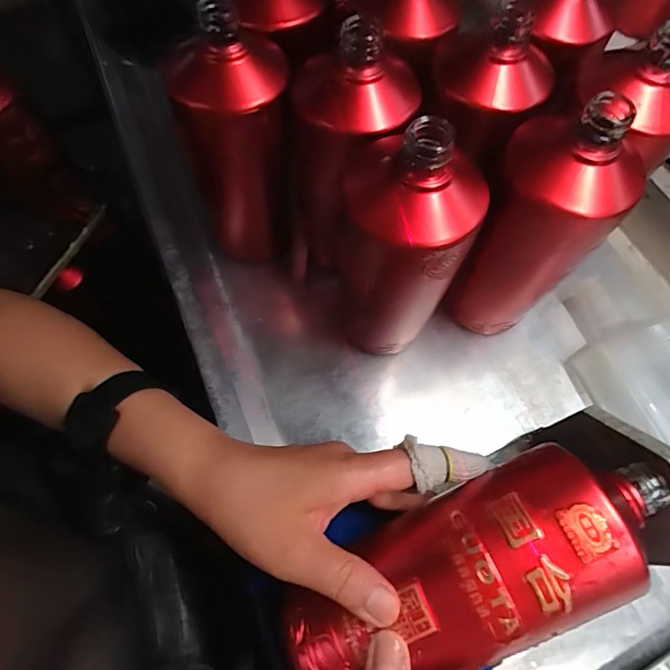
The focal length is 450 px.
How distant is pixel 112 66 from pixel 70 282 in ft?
0.950

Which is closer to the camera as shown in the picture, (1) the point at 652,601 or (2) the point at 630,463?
(2) the point at 630,463

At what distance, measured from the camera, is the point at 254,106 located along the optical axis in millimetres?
283

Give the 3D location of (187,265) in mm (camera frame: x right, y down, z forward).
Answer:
(-145, -68, 438)

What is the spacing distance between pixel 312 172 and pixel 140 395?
21.3 centimetres

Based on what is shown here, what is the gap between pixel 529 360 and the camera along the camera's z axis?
16.27 inches

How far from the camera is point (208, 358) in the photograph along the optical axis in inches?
15.50

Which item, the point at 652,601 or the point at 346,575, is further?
the point at 652,601

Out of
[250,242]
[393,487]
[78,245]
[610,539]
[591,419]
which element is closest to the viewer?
[610,539]

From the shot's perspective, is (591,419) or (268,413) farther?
(268,413)

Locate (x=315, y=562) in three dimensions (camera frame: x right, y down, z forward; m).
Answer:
(-0.010, 0.111, 0.227)

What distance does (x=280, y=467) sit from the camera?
254 mm

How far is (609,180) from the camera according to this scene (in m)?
0.291

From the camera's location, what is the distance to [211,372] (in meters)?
0.388

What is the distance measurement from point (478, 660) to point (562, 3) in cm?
42.7

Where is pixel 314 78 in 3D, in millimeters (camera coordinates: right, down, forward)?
(-13, -169, 288)

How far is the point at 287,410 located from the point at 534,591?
8.64 inches

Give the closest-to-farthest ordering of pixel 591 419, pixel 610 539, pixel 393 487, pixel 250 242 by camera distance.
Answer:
pixel 610 539 < pixel 393 487 < pixel 591 419 < pixel 250 242

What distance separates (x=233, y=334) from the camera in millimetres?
408

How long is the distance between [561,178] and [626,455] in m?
0.166

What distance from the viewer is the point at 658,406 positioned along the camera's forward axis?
34.6 cm

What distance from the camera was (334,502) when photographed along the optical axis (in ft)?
0.804
